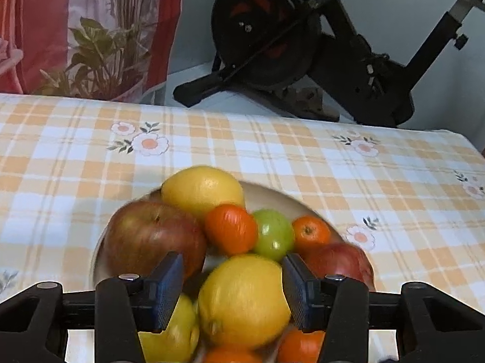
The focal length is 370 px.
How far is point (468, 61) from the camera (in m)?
1.135
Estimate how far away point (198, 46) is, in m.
1.586
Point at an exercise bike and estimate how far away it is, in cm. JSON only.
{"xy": [269, 41], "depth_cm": 130.5}
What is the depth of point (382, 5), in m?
1.255
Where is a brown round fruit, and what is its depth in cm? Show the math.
Pixel: (142, 232)
Edges: (104, 237), (205, 240)
Size in pixels = √((205 - 104)² + (240 - 237)²) = 101 px
Physical size ≈ 6.4 cm
Distance from the camera = focal length × physical size / size in pixels = 370 × 6.4 / 101 = 23.4 cm
